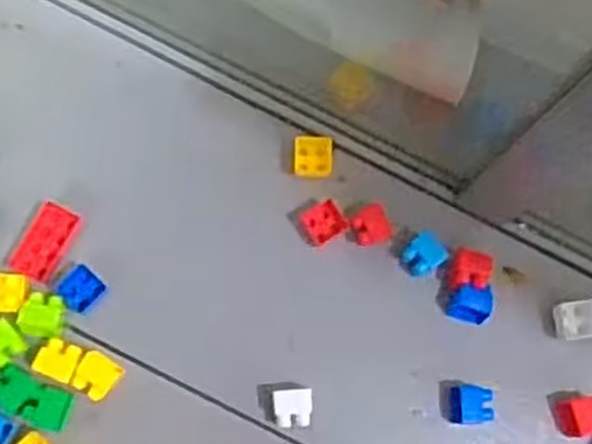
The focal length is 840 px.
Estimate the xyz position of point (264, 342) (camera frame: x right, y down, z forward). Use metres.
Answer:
(-0.017, 0.066, 0.463)

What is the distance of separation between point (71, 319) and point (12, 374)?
0.039 meters

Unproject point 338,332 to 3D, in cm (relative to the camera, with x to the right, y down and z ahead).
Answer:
(2.3, 6.1, 46.6)

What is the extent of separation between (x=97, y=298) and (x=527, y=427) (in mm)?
244

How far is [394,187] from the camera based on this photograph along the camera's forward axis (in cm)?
48.8

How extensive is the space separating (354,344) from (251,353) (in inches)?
2.24

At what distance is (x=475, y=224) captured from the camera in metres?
0.483

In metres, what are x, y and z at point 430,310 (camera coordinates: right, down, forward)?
(0.075, 0.049, 0.467)

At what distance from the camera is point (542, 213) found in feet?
1.570

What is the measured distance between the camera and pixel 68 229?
451 millimetres

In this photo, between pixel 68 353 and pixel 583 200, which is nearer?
pixel 68 353

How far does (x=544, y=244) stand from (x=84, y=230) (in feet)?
0.847

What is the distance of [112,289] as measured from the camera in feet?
1.482

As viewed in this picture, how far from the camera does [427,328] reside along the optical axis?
0.465m

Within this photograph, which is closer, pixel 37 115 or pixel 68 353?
pixel 68 353

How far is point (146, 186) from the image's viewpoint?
46.7 centimetres

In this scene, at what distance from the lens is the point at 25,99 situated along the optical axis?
1.571 feet

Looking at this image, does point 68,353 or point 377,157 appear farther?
point 377,157

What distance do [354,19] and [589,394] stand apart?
249 mm

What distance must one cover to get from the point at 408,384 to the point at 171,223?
0.516 ft

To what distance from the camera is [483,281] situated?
458mm
